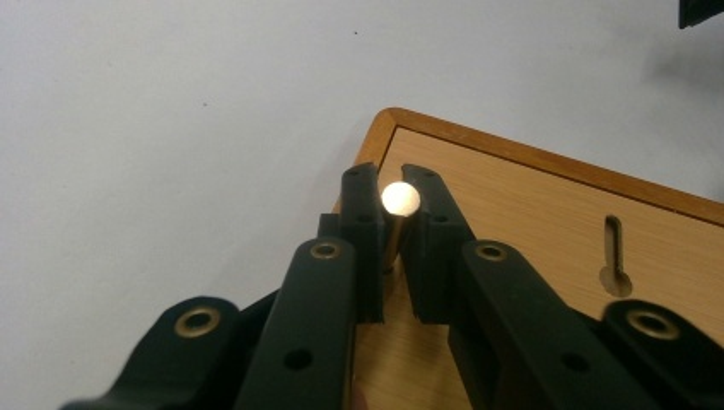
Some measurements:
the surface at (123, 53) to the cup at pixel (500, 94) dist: Not in frame
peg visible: YES
